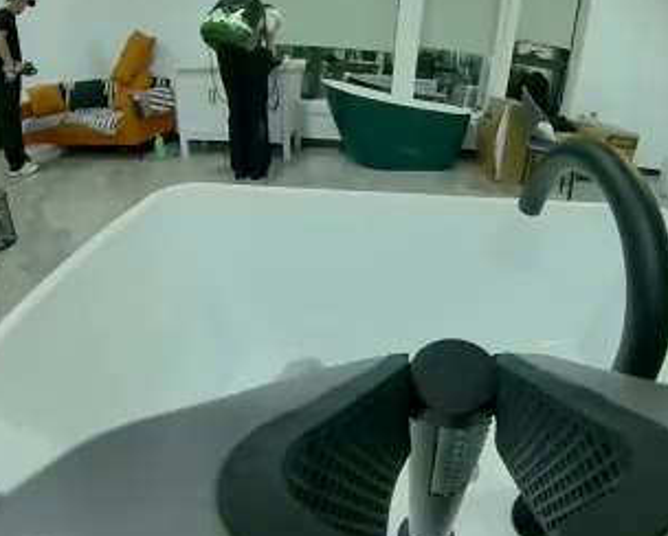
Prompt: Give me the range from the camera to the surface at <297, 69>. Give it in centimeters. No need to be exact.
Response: It's roughly 244 cm from the lens.

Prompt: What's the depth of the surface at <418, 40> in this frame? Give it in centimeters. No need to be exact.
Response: It's roughly 230 cm from the lens.

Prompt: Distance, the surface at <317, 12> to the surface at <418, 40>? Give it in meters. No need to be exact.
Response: It comes to 0.93 m.

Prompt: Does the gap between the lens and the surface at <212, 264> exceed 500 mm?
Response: Yes.

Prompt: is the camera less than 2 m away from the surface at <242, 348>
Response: Yes.

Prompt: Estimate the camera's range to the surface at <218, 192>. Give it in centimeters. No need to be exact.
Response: It's 84 cm away.

